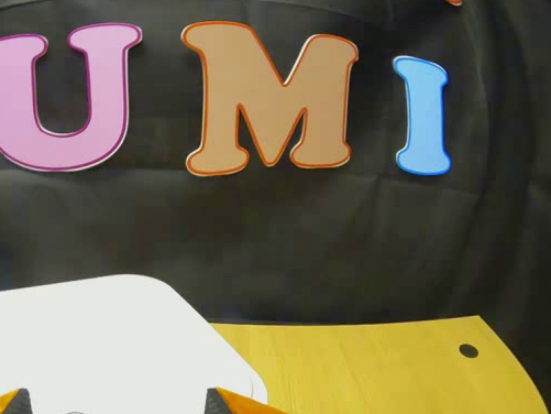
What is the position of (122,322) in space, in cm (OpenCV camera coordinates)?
(-9.6, 8.7, 20.1)

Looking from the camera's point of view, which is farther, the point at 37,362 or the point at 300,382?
the point at 300,382

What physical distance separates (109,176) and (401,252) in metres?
0.635

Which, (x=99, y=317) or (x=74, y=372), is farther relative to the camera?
(x=99, y=317)

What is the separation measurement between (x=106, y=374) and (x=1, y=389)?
2.34 inches

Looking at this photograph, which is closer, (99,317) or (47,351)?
(47,351)

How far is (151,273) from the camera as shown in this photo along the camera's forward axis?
2.034ft

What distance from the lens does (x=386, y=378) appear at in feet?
1.658

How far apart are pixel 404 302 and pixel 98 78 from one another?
84.9 centimetres

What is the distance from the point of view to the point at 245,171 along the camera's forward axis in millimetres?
609

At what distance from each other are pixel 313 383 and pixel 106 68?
0.657 meters

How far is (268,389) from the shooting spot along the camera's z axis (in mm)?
459

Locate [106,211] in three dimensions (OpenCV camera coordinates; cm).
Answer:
(-29.5, 0.8, 55.6)

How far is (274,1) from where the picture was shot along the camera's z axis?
21.78 inches

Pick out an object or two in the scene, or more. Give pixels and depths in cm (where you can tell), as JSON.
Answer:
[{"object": "white garbage bin", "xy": [85, 366], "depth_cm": 15.3}, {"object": "wooden table", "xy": [404, 388]}]

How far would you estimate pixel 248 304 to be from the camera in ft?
2.297

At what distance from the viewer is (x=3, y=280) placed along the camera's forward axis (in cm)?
52.7

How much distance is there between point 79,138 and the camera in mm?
505
